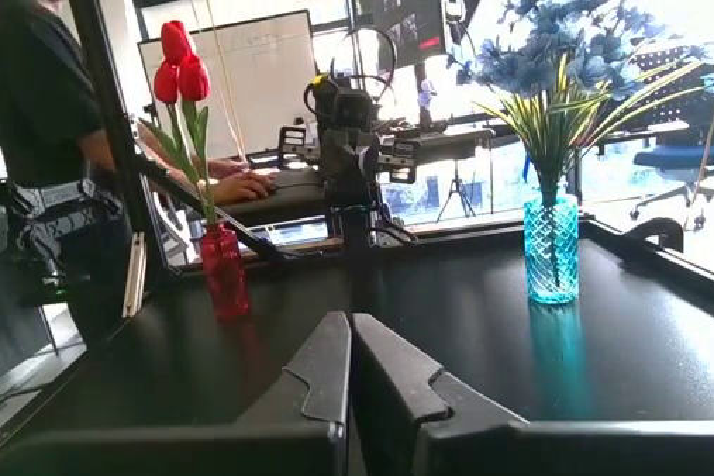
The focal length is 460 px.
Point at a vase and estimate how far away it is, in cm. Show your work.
Position in the image: (221, 255)
Endpoints: (214, 224), (233, 316)
Size in pixels = √((233 − 214)² + (316 − 224)²) = 94 px
Actual size ≈ 13.1 cm
Depth = focal length × actual size ÷ size in pixels = 460 × 13.1 ÷ 94 = 64.1 cm
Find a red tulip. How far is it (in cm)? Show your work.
Position in the image: (193, 71)
Endpoints: (195, 55), (195, 102)
Size in pixels = 102 − 55 = 47 px
Actual size ≈ 4.9 cm
Depth = focal length × actual size ÷ size in pixels = 460 × 4.9 ÷ 47 = 48.0 cm
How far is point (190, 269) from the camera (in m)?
0.83
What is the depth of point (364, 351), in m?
0.09
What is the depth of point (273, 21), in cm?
301.2
